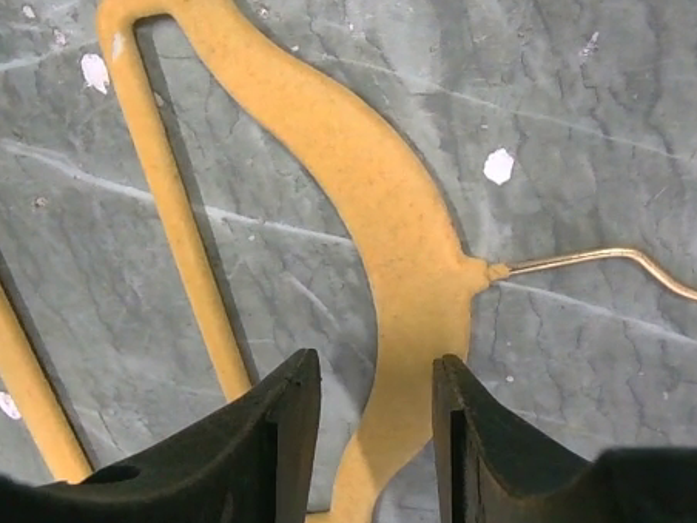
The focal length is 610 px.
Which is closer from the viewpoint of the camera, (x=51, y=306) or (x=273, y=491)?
(x=273, y=491)

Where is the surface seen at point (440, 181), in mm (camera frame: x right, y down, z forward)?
(21, -18, 139)

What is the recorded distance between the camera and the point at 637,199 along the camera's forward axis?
0.131 metres

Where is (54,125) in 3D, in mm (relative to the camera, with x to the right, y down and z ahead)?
(-70, -32, 153)

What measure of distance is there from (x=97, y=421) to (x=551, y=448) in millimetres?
148

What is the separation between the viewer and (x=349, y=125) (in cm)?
13.5

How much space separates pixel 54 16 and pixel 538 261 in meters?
0.123

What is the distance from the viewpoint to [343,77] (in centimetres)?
13.5

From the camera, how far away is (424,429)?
0.164 metres

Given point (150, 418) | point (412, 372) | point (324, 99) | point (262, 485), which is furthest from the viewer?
point (150, 418)

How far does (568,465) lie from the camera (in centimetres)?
7.6

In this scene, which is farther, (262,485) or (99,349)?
(99,349)

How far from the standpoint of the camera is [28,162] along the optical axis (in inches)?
6.23

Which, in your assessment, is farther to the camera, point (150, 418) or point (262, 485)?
point (150, 418)

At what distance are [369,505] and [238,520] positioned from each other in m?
0.105

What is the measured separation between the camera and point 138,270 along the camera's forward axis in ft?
0.537

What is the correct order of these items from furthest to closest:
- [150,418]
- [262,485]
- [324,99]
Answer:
[150,418], [324,99], [262,485]

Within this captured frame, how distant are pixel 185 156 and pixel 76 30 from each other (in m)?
0.036

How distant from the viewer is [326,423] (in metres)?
0.170

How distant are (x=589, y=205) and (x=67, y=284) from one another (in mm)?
136

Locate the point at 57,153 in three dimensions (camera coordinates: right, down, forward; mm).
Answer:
(-71, -26, 156)

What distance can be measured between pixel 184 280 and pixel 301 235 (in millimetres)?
34

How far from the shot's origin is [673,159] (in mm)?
127
